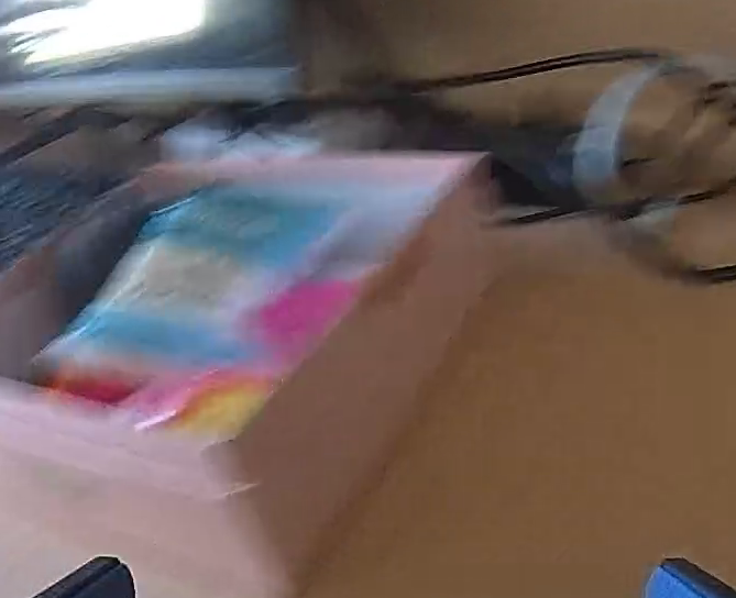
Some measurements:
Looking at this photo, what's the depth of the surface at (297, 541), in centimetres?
Roughly 26 cm.
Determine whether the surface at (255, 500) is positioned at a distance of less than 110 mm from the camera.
No
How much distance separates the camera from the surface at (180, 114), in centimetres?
66 cm.
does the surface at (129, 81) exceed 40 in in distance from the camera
No
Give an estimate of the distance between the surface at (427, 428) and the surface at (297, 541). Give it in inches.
Looks like 3 in.
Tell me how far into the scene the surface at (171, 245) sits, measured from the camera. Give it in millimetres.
About 335 mm from the camera.
